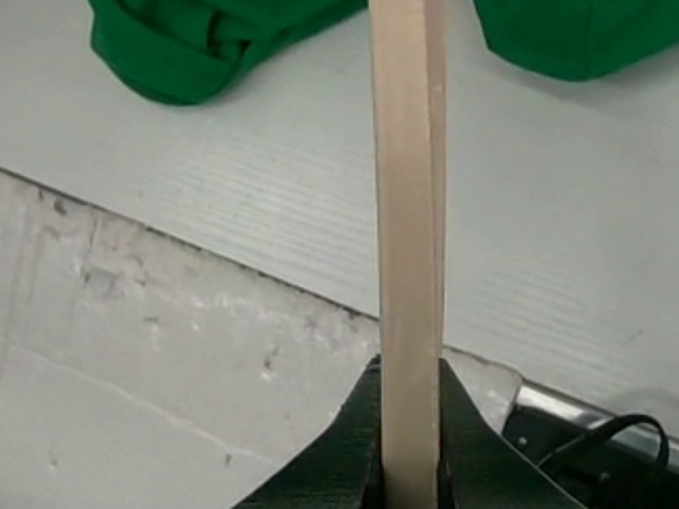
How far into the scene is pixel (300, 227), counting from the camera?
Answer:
16.6in
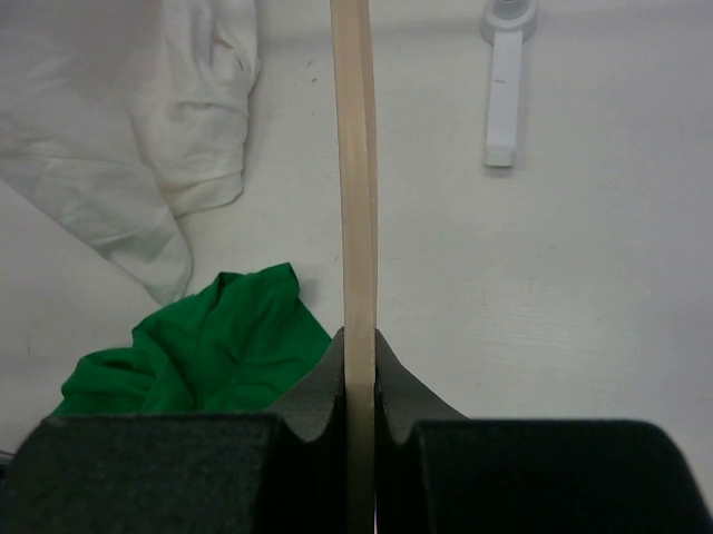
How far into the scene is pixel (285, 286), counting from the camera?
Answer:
17.0in
